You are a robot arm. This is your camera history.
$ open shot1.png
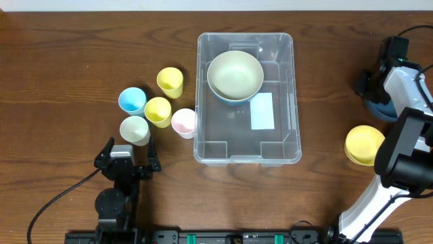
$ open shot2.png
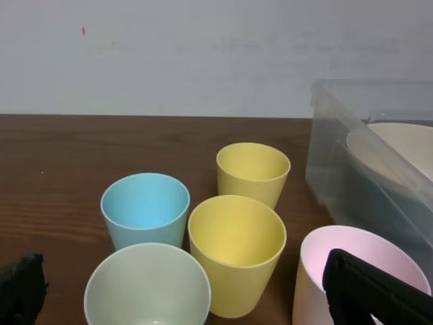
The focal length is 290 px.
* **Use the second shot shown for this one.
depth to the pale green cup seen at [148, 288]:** 8.6 inches
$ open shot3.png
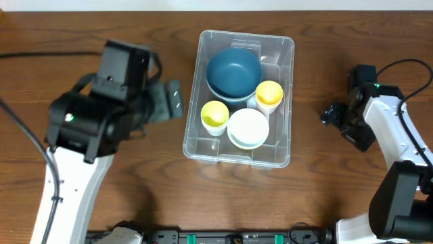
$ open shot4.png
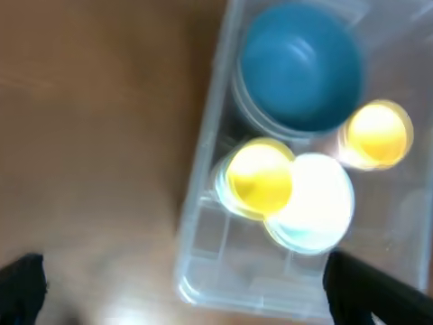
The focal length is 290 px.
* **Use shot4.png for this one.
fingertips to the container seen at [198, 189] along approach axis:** 11.3 inches
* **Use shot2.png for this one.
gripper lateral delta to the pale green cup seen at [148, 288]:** left: 0.9 inches
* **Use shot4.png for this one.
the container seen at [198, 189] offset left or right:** right: 1.1 inches
